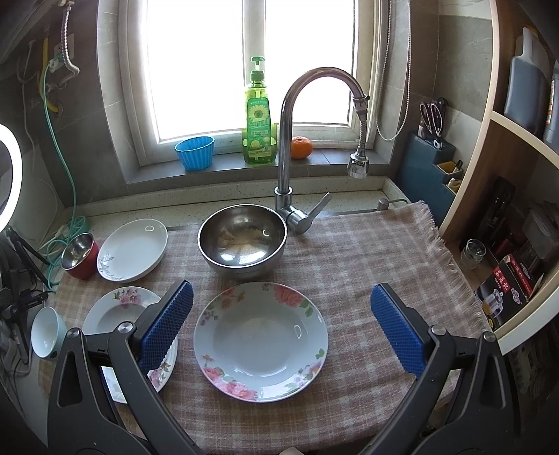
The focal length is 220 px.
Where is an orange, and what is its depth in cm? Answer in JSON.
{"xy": [301, 146], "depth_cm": 56.0}
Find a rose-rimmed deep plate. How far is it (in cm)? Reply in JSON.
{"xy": [261, 337], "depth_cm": 28.1}
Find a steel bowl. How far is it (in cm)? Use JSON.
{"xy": [241, 240], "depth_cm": 37.2}
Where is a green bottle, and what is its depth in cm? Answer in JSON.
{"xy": [259, 136], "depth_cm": 51.2}
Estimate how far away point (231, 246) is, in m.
0.363
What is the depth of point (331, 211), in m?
0.551
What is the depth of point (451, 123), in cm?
40.2
